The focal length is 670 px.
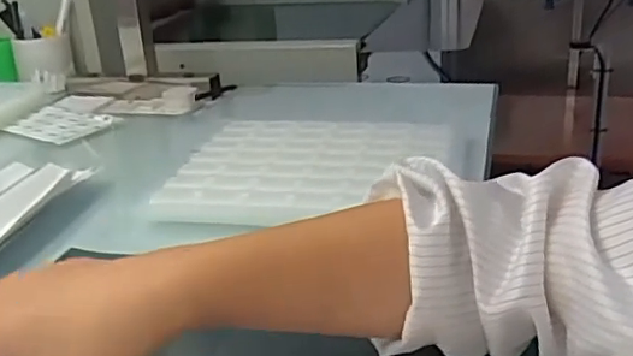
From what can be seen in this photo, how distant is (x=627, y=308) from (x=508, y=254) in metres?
0.074

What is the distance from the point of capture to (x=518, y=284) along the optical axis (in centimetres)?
34.5

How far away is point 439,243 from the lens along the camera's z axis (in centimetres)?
34.6

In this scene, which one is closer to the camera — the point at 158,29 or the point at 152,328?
the point at 152,328

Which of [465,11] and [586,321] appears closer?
[586,321]

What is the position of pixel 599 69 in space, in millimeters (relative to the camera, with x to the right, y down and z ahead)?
(483, -186, 1155)

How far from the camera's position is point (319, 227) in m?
0.371

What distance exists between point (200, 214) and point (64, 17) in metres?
0.689

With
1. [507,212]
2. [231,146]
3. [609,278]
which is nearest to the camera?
[609,278]

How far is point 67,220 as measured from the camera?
2.154 feet

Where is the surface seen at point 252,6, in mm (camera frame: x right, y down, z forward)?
(-180, -480, 1876)

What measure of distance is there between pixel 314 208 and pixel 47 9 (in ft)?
3.021

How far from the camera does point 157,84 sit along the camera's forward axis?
1093mm

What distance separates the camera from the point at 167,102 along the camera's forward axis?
1000 mm

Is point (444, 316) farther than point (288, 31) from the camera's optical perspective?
No

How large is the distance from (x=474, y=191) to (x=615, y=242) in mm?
82

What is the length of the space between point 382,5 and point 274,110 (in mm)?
918

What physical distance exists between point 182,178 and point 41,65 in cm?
63.3

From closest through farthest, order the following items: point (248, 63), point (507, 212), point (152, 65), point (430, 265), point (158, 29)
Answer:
point (430, 265)
point (507, 212)
point (248, 63)
point (152, 65)
point (158, 29)

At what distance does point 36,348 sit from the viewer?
318 mm

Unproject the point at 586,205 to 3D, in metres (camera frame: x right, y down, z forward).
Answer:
(0.136, 0.014, 0.342)

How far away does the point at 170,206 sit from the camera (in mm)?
599

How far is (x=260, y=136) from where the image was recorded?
0.736 meters
